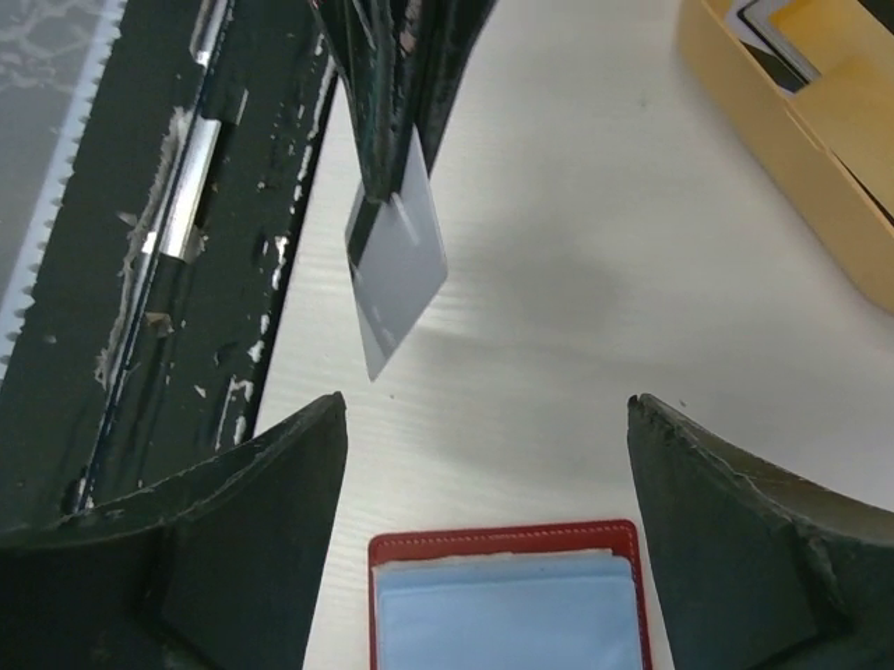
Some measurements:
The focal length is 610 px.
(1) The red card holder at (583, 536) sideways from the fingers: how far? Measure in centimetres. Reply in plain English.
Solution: Just about 3.6 cm right.
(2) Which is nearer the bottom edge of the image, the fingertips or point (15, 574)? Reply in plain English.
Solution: Point (15, 574) is closer to the bottom edge than the fingertips.
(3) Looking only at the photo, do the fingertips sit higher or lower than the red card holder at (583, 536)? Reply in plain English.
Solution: In the photo, the fingertips appear higher than the red card holder at (583, 536).
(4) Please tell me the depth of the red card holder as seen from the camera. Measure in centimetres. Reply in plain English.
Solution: Its depth is about 23.0 cm.
